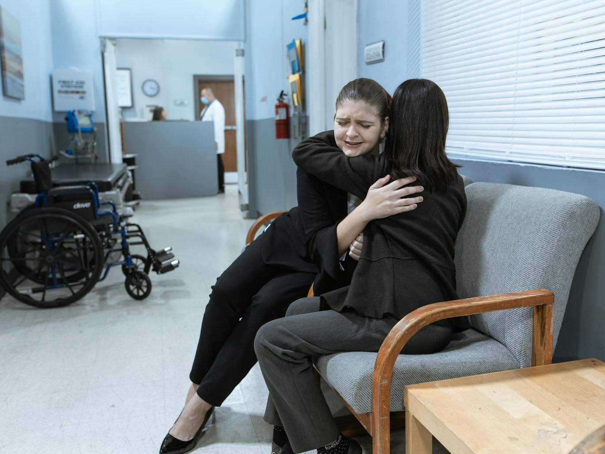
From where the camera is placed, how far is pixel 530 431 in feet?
3.68

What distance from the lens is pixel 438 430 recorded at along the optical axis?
1.20 m

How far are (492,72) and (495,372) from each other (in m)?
1.09

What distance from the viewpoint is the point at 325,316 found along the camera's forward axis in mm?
1550

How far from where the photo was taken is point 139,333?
2987 mm

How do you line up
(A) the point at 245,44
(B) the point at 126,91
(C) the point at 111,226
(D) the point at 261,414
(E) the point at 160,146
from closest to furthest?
(D) the point at 261,414 → (C) the point at 111,226 → (A) the point at 245,44 → (E) the point at 160,146 → (B) the point at 126,91

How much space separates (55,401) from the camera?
2249 mm

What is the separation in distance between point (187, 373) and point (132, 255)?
131 centimetres

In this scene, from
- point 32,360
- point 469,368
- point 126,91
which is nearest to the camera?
point 469,368

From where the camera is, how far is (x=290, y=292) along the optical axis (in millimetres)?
1902

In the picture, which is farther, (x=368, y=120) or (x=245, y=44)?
(x=245, y=44)

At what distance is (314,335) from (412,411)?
0.33 meters

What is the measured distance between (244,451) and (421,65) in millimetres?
1699

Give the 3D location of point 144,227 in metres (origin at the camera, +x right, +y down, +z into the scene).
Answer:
(-1.52, 0.01, 5.79)

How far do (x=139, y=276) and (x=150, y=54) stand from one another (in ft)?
23.9

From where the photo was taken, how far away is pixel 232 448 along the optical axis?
192 cm

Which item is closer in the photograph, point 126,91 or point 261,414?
point 261,414

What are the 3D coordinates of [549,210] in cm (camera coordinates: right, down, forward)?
(65, -4, 151)

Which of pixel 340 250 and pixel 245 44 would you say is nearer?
pixel 340 250

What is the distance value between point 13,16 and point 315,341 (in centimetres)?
399

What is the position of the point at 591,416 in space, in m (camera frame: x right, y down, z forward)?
(0.59, 0.39, 1.18)

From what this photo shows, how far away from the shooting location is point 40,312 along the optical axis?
3322 millimetres

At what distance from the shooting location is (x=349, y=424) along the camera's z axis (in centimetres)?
195
